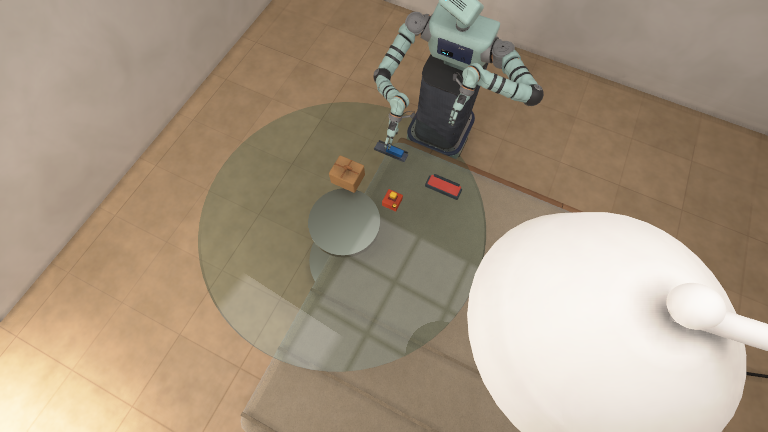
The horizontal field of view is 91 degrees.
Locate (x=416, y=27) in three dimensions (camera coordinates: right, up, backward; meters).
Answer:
(0.161, 0.936, -1.882)

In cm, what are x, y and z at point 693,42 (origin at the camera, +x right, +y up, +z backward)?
(215.3, 120.7, -263.6)

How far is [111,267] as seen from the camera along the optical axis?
251.5 centimetres

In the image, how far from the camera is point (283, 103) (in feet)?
9.952

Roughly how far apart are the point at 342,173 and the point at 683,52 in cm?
269.1

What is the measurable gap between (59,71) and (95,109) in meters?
0.307

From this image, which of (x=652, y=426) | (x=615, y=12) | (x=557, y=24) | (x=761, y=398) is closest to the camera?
(x=652, y=426)

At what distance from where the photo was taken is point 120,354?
2312mm

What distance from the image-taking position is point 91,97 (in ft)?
7.601

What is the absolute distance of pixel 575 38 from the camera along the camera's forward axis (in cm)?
298.5

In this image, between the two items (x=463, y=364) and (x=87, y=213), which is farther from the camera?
(x=87, y=213)

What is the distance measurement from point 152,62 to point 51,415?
2268mm

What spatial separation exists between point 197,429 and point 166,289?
0.873 meters

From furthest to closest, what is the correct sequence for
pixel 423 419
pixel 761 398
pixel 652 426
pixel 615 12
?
pixel 615 12
pixel 761 398
pixel 423 419
pixel 652 426

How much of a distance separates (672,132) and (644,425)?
321.0 cm

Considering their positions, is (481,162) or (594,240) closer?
(594,240)

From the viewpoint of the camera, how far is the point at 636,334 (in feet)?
1.729

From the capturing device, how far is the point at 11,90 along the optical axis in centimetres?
192.7

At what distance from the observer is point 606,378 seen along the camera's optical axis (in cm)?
54.6

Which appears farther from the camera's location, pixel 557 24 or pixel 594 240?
pixel 557 24

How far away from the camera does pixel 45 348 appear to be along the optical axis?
232.1 cm

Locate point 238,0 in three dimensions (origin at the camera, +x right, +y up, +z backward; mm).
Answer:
(-1188, 1760, -3094)

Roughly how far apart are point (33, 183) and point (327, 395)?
210.4 cm
